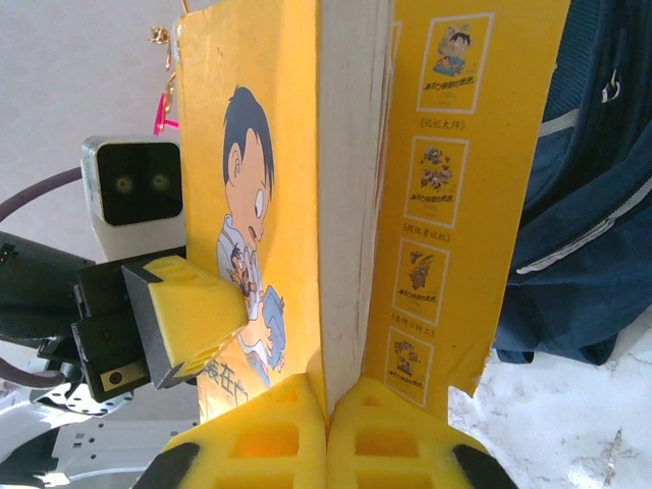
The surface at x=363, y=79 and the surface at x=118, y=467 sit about 53.4 cm from each other.
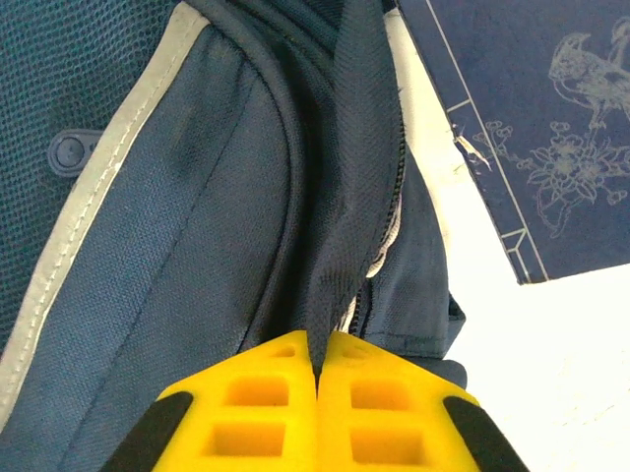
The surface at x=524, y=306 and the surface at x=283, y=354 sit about 16.8 cm from each other.
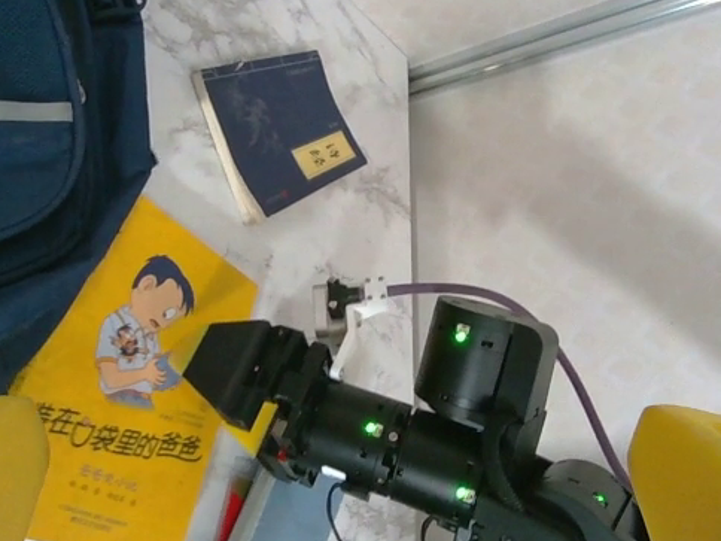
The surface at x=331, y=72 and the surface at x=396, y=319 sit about 29.2 cm from each other.
